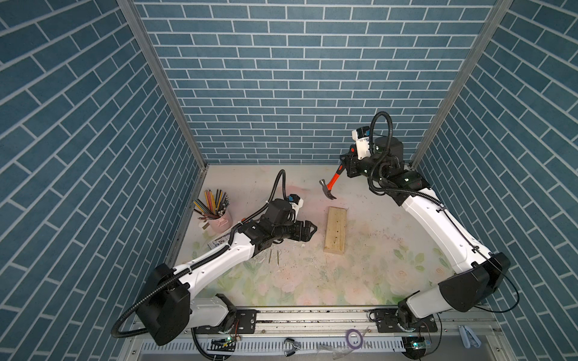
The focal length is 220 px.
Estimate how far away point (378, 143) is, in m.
0.551
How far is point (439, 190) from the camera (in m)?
1.061
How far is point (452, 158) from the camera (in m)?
0.969
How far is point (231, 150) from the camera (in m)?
1.205
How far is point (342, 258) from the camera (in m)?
0.903
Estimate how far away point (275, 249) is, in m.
0.921
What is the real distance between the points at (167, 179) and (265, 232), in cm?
60.6
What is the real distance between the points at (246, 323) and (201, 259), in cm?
40.8
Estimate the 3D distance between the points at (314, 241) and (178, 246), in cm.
58.0
